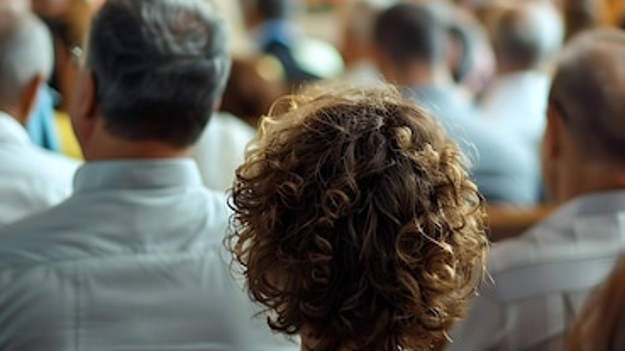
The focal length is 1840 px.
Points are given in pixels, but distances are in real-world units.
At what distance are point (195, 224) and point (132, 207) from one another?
0.11 metres

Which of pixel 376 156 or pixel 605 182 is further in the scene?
pixel 605 182

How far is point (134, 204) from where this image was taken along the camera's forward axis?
3021 millimetres

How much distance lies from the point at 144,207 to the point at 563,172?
832mm

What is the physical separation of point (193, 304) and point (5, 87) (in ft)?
4.30

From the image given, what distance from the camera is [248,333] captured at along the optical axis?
2919 millimetres

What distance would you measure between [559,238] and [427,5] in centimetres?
310

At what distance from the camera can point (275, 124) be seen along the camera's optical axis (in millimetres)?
2009

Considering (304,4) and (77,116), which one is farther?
(304,4)

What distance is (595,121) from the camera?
11.1 feet

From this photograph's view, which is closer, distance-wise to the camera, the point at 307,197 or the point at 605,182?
the point at 307,197

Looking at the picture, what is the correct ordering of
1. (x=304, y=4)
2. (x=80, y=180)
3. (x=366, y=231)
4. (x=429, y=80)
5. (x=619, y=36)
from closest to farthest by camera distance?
(x=366, y=231)
(x=80, y=180)
(x=619, y=36)
(x=429, y=80)
(x=304, y=4)

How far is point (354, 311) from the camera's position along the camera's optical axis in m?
1.95

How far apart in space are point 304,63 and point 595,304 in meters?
8.86

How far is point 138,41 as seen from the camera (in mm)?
3183

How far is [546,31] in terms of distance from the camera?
27.5 ft

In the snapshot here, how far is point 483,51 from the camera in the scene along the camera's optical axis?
10916 mm

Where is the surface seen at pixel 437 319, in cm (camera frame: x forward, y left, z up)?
(198, -14, -16)

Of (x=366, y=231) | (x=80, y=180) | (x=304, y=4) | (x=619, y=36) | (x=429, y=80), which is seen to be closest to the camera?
(x=366, y=231)

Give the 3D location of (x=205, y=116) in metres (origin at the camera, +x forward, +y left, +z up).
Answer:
(3.18, 0.18, 0.10)

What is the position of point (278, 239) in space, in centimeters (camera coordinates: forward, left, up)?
(196, 4, -7)

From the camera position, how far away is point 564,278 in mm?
3208

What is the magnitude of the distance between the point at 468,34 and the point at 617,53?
5081 mm
